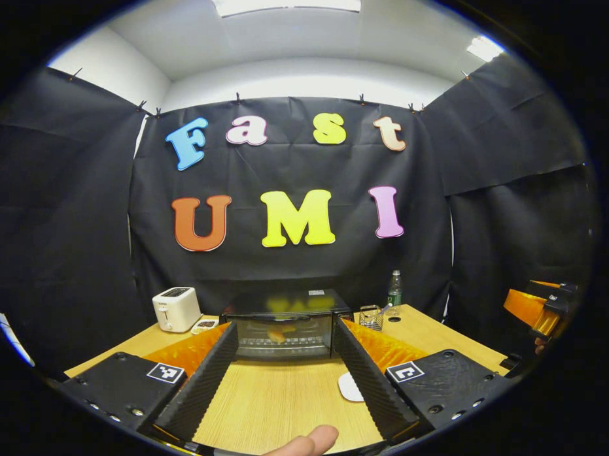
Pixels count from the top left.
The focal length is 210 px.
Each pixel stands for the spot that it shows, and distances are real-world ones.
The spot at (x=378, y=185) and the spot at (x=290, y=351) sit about thirty-eight inches from each other.
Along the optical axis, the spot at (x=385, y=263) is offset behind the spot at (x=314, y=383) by twenty-five inches.
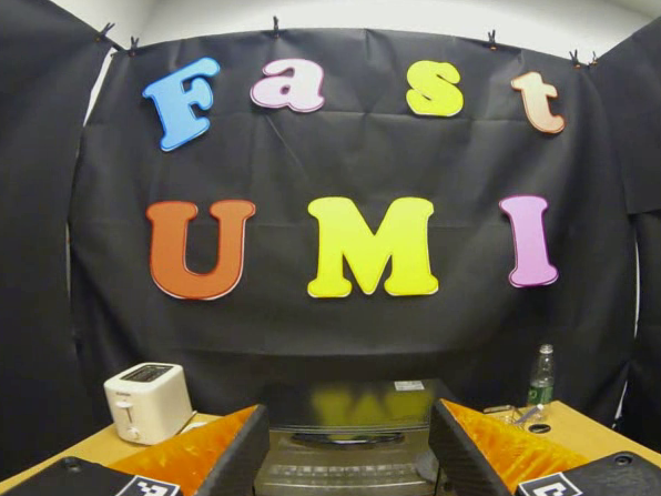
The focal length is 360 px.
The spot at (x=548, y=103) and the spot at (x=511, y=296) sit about thirty-one inches from each other.
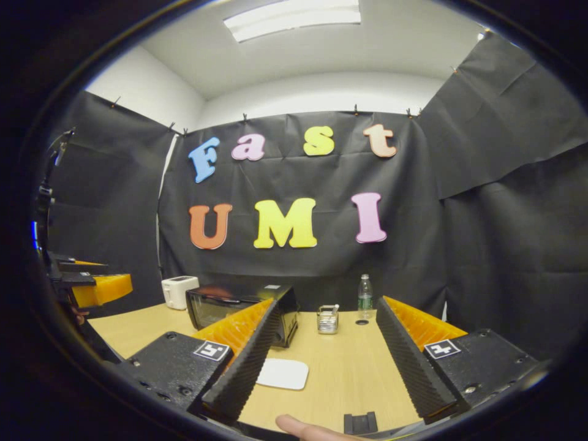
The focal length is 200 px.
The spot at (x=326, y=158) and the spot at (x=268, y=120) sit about twenty-three inches from each other.
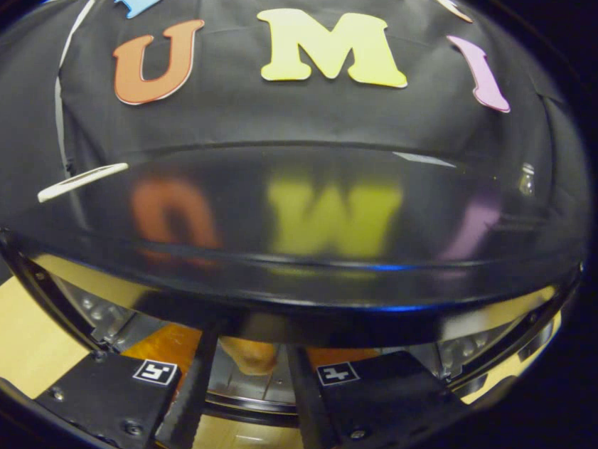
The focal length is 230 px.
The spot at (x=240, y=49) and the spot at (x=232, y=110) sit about eight inches from each other.
